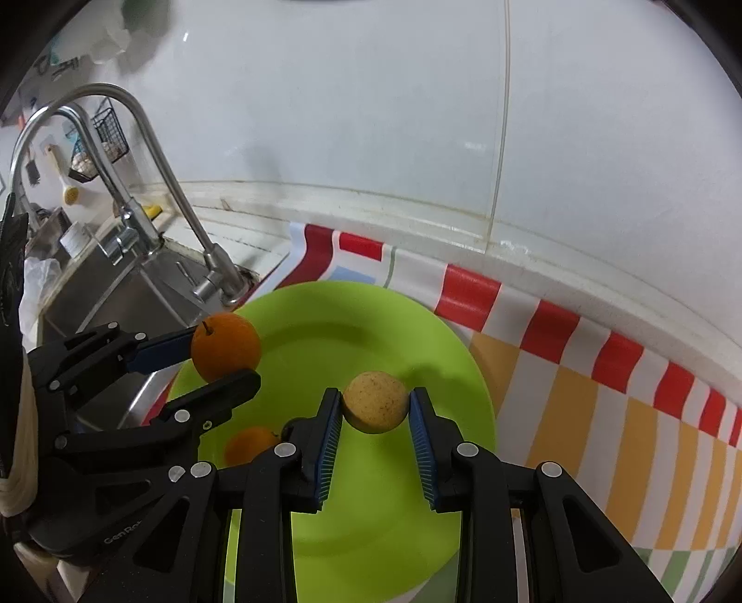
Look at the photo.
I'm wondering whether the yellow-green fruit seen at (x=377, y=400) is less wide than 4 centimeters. yes
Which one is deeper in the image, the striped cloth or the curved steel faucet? the curved steel faucet
